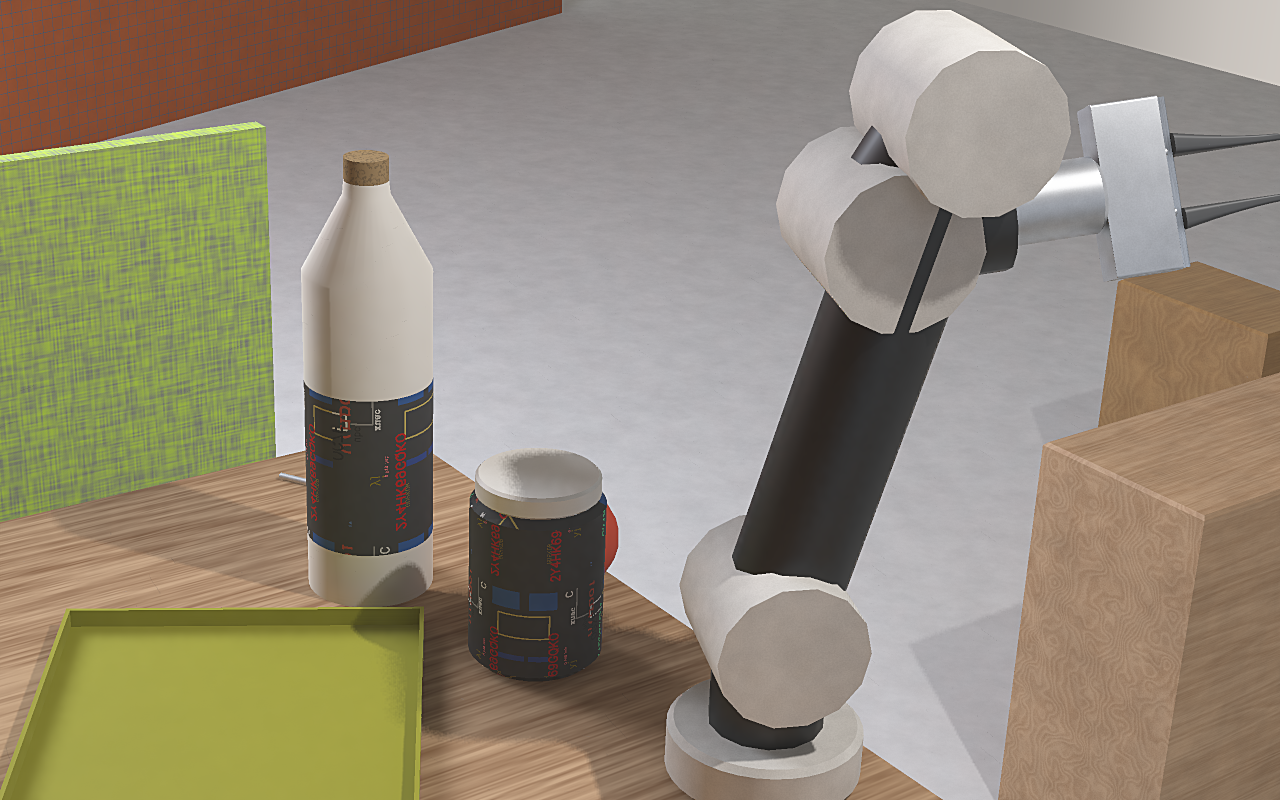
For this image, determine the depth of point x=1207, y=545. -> about 2.10 meters
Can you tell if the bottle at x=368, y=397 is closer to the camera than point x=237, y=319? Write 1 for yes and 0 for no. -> 1
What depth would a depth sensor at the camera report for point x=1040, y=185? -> about 1.08 meters
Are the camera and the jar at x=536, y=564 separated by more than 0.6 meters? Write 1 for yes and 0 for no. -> 1
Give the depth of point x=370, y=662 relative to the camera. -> about 1.34 meters
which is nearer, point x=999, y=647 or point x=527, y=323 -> point x=999, y=647
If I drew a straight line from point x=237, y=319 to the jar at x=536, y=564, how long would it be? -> about 0.67 meters
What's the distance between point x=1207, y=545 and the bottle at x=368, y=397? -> about 1.08 meters
